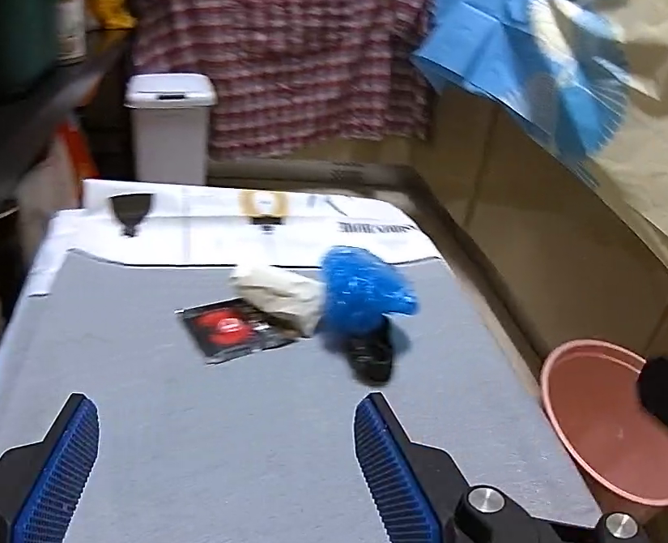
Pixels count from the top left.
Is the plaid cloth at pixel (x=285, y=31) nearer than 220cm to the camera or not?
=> yes
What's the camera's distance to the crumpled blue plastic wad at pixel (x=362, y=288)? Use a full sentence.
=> Measured from the camera, the crumpled blue plastic wad at pixel (x=362, y=288) is 42.7cm away.
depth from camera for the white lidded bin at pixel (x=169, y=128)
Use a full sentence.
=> The picture puts the white lidded bin at pixel (x=169, y=128) at a depth of 103.0cm.
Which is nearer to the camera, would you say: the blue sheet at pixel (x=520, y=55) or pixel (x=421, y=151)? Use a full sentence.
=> Of the blue sheet at pixel (x=520, y=55) and pixel (x=421, y=151), the lower depth value goes to the blue sheet at pixel (x=520, y=55).
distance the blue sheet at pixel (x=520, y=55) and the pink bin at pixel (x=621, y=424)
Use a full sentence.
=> Measured in 3D, the distance from the blue sheet at pixel (x=520, y=55) to the pink bin at pixel (x=621, y=424) is 65.7cm.
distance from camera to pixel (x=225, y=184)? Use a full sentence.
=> The camera sees pixel (x=225, y=184) at a depth of 139.9cm.
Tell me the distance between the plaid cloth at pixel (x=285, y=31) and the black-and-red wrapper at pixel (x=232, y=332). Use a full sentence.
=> The vector from the plaid cloth at pixel (x=285, y=31) to the black-and-red wrapper at pixel (x=232, y=332) has a length of 99.1cm.
